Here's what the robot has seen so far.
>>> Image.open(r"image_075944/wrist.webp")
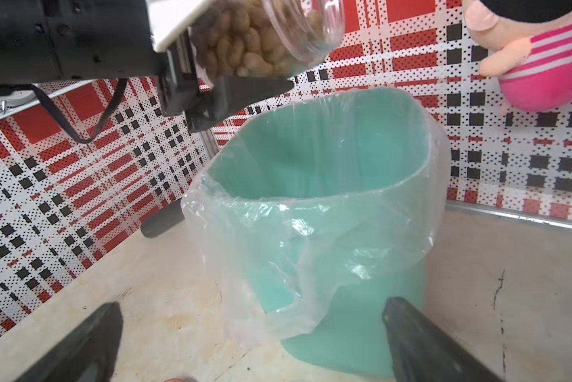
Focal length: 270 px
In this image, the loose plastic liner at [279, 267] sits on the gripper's right.
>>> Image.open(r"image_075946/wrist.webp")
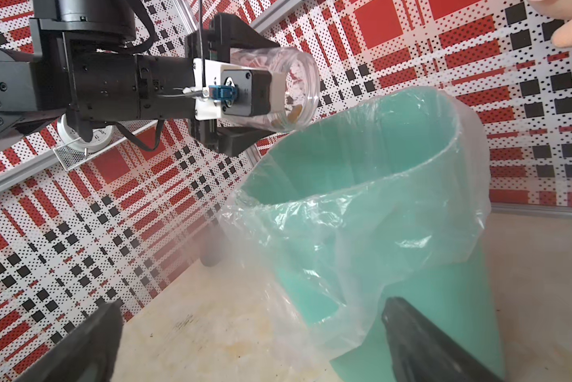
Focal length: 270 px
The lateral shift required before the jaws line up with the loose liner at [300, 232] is 1.4 in right.
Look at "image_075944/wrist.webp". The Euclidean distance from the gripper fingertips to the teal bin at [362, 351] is 9.9 in.
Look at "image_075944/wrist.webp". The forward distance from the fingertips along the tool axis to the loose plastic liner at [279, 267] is 4.1 in.
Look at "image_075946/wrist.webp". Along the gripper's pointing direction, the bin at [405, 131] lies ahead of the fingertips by 9.7 in.
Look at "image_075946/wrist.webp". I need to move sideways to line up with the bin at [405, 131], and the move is 7.2 in right.
